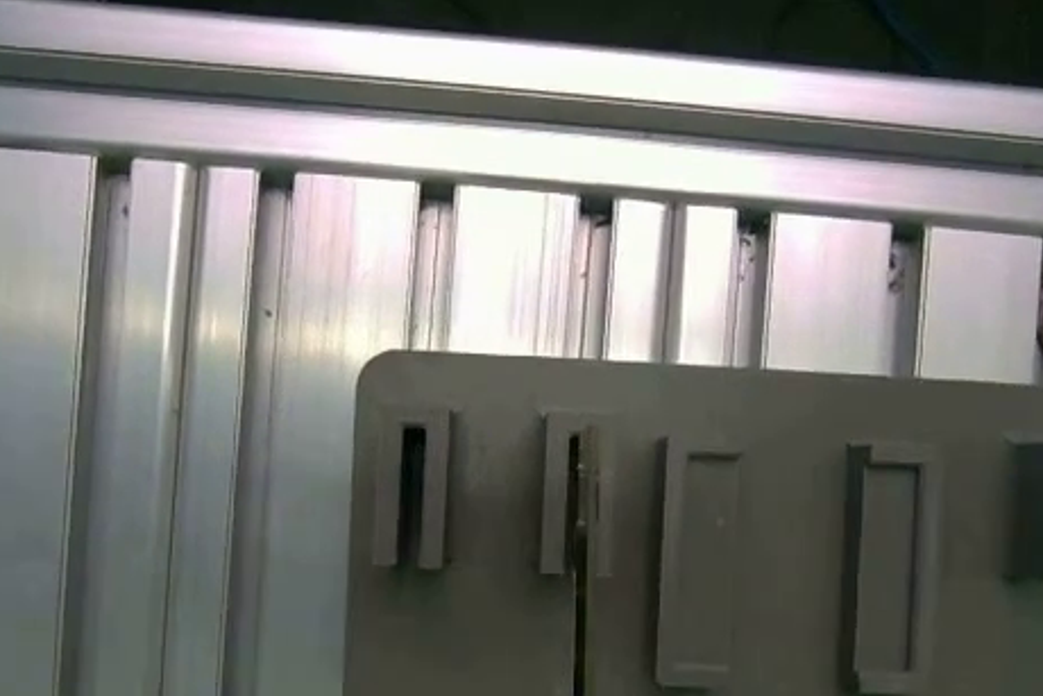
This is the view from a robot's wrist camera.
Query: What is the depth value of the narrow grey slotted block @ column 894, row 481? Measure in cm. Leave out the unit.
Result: 20.8
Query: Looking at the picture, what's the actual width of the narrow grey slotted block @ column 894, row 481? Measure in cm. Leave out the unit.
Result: 2.1
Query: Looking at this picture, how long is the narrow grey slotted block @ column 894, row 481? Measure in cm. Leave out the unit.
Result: 5.7
